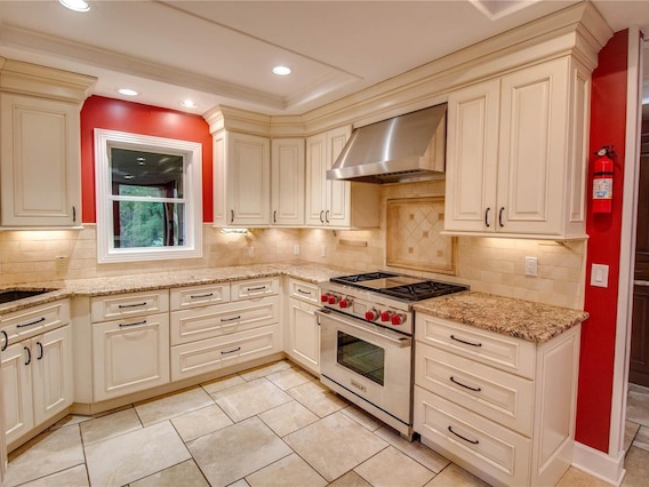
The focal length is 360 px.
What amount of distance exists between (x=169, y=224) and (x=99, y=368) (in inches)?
59.4

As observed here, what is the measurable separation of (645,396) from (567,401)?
1.65 metres

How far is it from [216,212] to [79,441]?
7.26 ft

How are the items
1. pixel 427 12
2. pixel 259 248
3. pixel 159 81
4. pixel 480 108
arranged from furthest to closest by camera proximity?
pixel 259 248
pixel 159 81
pixel 480 108
pixel 427 12

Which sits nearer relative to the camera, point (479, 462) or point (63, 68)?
point (479, 462)

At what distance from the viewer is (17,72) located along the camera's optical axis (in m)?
2.51

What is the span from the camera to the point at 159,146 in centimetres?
351

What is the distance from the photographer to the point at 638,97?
80.2 inches

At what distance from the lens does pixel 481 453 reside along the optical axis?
203 cm

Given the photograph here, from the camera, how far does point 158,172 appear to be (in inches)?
144

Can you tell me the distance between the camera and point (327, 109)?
136 inches

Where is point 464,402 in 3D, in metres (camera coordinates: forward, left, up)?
(2.10, -0.81, -0.92)

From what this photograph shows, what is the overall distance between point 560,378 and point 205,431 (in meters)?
2.30

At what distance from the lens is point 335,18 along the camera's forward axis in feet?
6.75

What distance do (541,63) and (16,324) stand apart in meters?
3.46

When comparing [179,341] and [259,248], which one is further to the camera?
[259,248]

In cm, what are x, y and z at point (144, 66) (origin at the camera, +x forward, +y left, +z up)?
(268, 132, 130)

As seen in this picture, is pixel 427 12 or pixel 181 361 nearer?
pixel 427 12

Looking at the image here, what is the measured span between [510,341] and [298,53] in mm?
2227

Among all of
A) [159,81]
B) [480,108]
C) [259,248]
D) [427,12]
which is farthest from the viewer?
[259,248]

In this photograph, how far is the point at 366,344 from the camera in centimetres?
271

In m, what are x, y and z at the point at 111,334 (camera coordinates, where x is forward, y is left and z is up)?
(2.77, 1.62, -0.69)

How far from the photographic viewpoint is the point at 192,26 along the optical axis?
2.18 m
